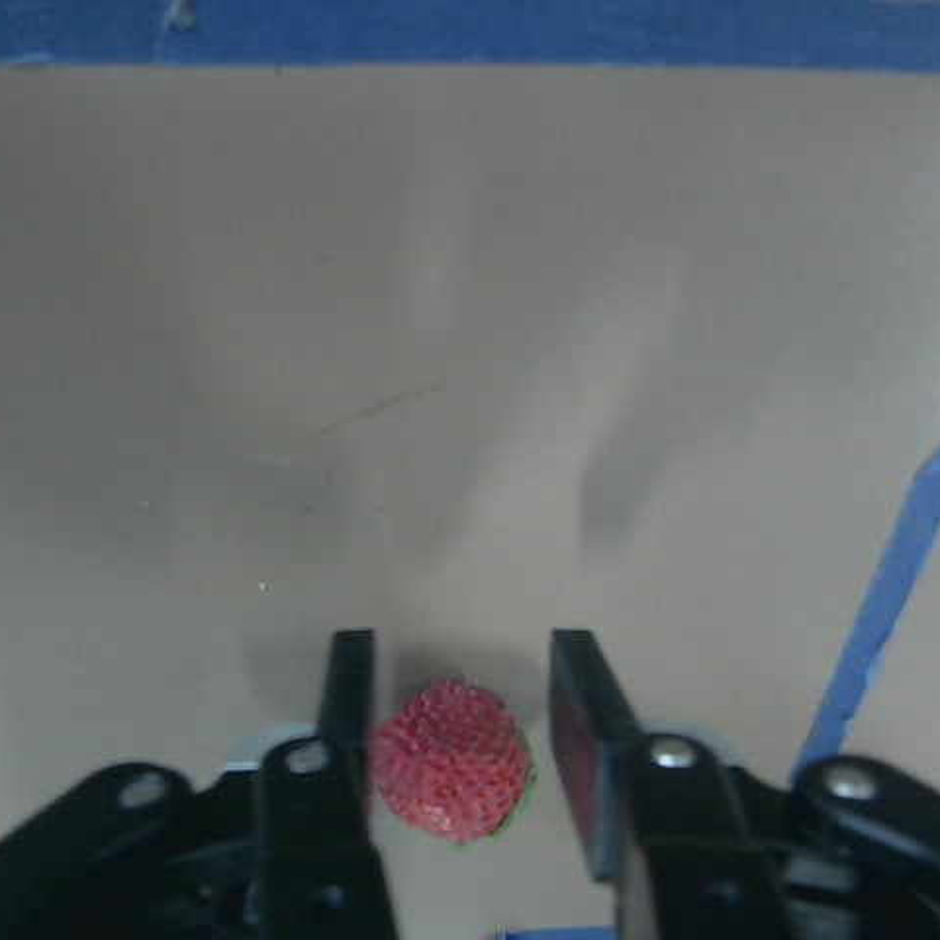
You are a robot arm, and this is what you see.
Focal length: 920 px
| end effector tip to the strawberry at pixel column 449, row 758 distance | 2 cm |
